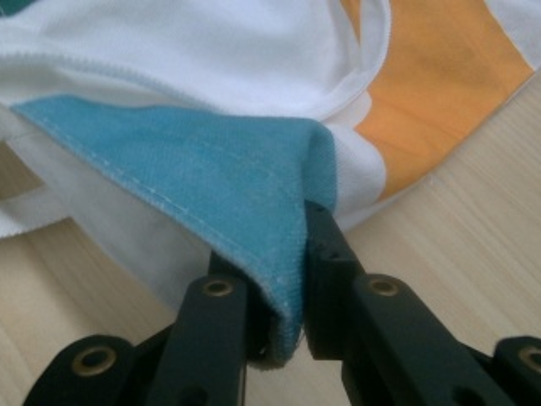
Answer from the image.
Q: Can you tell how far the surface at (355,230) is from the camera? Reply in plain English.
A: From the viewpoint of this photo, the surface at (355,230) is 16.5 centimeters away.
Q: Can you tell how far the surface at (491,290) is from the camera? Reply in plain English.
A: From the viewpoint of this photo, the surface at (491,290) is 17.5 centimeters away.
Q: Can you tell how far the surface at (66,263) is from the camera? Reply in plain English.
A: From the viewpoint of this photo, the surface at (66,263) is 12.3 centimeters away.
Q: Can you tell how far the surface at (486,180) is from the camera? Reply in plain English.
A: From the viewpoint of this photo, the surface at (486,180) is 20.5 centimeters away.
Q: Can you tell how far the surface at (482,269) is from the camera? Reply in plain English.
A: From the viewpoint of this photo, the surface at (482,269) is 17.8 centimeters away.
